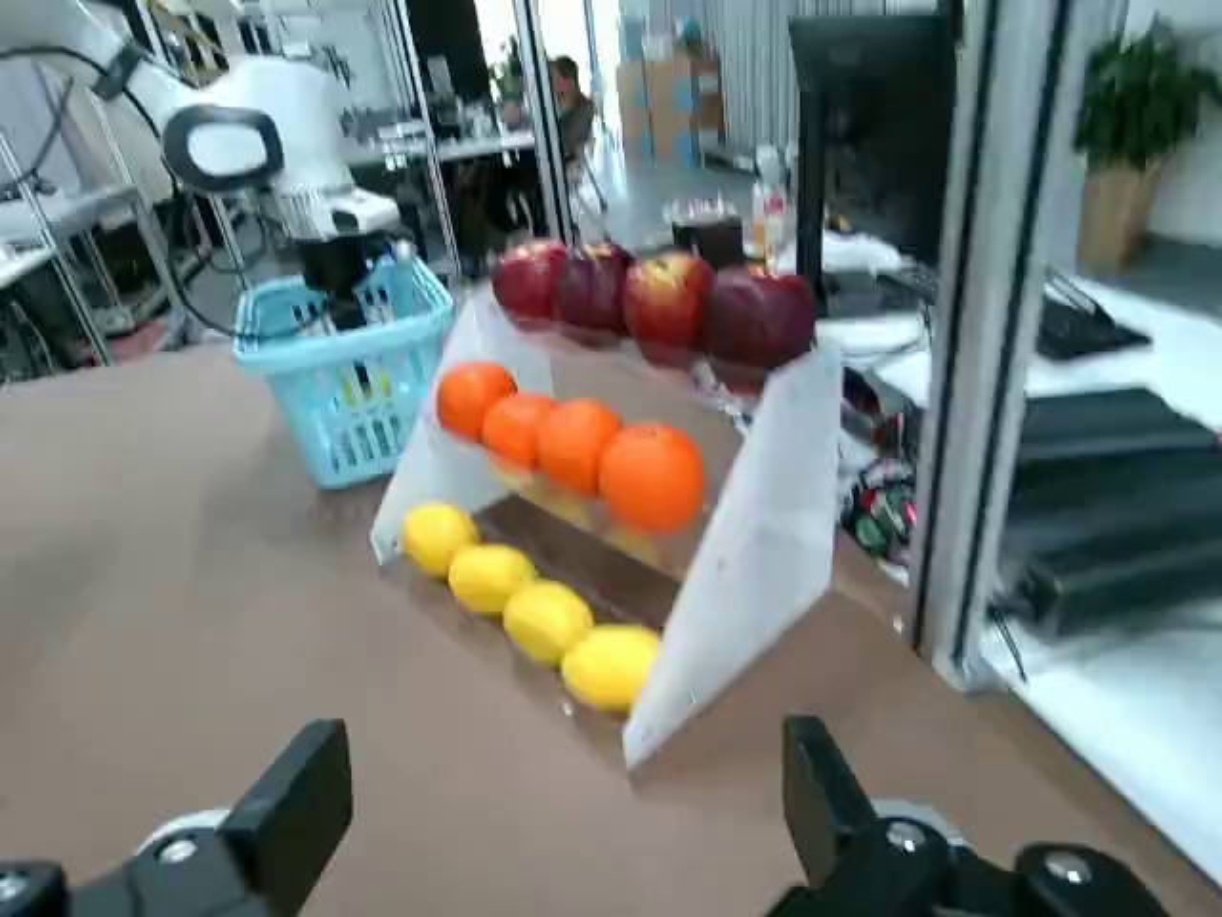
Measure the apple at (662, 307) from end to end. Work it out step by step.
Actual size ≈ 7.8 cm
Edges: (651, 359), (675, 253)
Apparent size = sqrt((675 - 651)^2 + (359 - 253)^2) = 109 px
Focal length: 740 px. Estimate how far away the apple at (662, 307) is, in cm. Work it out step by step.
Depth = focal length * actual size / apparent size = 740 * 7.8 / 109 = 53.0 cm
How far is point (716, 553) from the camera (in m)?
0.459
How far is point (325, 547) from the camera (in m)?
0.740
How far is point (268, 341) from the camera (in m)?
0.860
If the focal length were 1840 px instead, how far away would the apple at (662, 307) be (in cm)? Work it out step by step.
Depth = focal length * actual size / apparent size = 1840 * 7.8 / 109 = 131.7 cm
